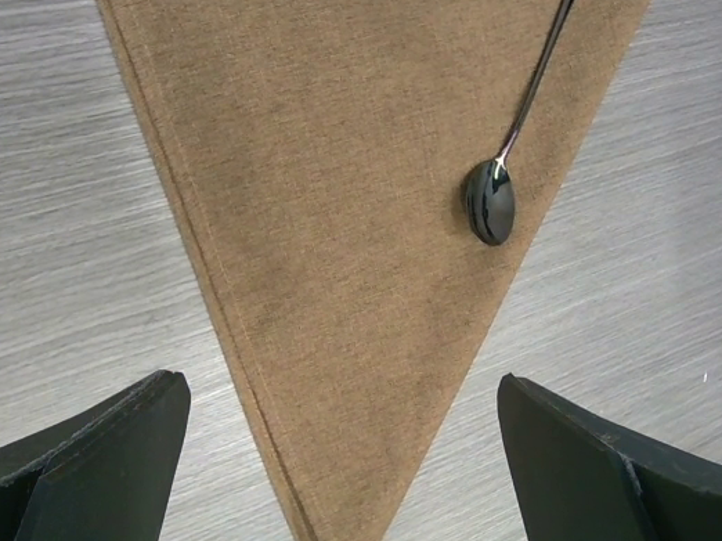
Tell me how much farther the gripper must advance to line up with the utensil near (488,186). [cm] No need to be exact. Number only.
18
Tell me the sideways offset of the utensil near (488,186) relative to the end effector. [cm] No need to be exact.
right 8
Please say whether the brown woven fabric napkin near (317,116) lies to the right of the robot's hand. Return a boolean.
False
Would the brown woven fabric napkin near (317,116) remain out ahead of the end effector after it moves 7 cm forward? Return a boolean.
True
